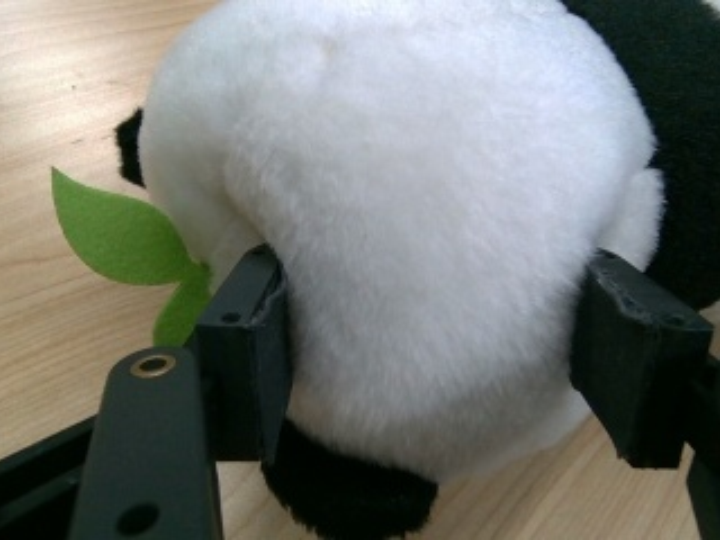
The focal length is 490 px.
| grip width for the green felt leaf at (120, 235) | 3.0 cm |
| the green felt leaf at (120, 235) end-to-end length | 5.5 cm |
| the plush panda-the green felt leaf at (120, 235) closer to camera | the plush panda |
